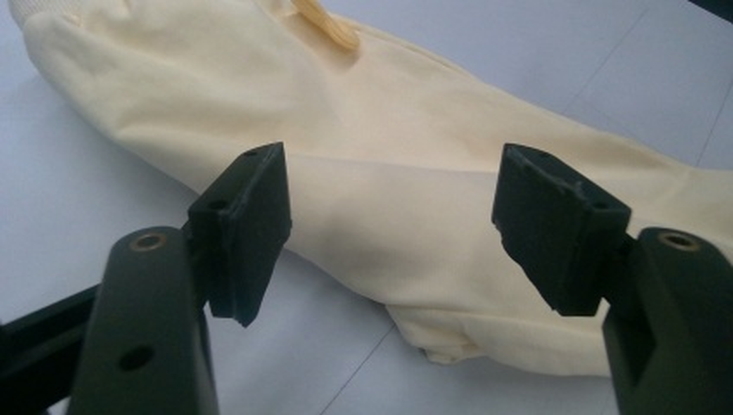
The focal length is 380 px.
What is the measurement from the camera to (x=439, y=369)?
0.522ft

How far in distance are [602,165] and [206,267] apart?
0.232 m

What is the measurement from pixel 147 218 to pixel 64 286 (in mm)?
39

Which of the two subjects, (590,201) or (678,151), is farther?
(678,151)

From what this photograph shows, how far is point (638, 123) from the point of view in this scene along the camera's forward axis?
267 millimetres

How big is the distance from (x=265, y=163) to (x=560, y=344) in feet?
0.427

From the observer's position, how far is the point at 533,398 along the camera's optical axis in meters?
0.160

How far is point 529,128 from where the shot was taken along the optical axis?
22.0cm

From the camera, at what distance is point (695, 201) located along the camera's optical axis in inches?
8.63

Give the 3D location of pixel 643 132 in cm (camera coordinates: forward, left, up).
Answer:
(26.3, -19.6, 5.4)

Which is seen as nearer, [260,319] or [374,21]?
[260,319]

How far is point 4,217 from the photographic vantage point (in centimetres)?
15.7

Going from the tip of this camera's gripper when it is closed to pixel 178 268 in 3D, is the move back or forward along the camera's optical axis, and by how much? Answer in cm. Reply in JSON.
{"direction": "back", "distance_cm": 4.1}

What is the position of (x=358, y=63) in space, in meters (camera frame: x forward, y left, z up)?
(0.220, 0.005, 0.085)

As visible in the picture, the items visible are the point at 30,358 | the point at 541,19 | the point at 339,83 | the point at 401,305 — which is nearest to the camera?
the point at 30,358

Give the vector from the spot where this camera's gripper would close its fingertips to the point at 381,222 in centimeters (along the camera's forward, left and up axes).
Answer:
(4.7, -0.1, -1.1)

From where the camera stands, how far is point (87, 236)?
0.159 meters

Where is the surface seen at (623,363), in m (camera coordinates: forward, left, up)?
(0.070, -0.048, -0.029)

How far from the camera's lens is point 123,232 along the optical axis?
6.40 inches

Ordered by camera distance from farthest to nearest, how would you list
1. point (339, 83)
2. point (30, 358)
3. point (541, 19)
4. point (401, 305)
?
point (541, 19)
point (339, 83)
point (401, 305)
point (30, 358)

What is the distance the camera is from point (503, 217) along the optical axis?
110 millimetres

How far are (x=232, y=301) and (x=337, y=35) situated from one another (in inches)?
7.11

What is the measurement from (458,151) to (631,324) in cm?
14.2

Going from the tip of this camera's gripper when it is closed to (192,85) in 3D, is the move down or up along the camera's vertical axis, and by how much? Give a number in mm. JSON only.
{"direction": "up", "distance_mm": 48}

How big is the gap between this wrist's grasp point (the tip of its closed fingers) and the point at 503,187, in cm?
3.5

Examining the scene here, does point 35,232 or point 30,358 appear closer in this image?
point 30,358

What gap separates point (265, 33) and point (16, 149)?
5.00 inches
